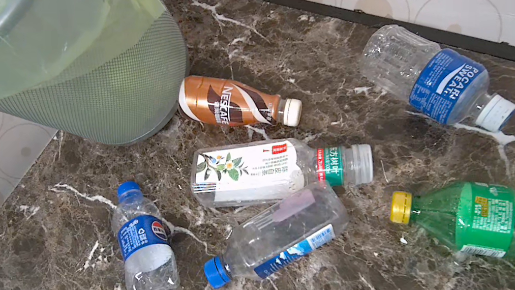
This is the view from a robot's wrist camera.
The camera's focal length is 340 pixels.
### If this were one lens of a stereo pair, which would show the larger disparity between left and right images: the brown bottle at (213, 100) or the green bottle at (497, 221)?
The green bottle

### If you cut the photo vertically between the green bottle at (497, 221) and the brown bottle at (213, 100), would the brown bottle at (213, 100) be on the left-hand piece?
Yes

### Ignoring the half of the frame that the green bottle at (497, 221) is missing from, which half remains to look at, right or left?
Right

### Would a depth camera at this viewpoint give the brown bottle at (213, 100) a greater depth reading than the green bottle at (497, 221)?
Yes

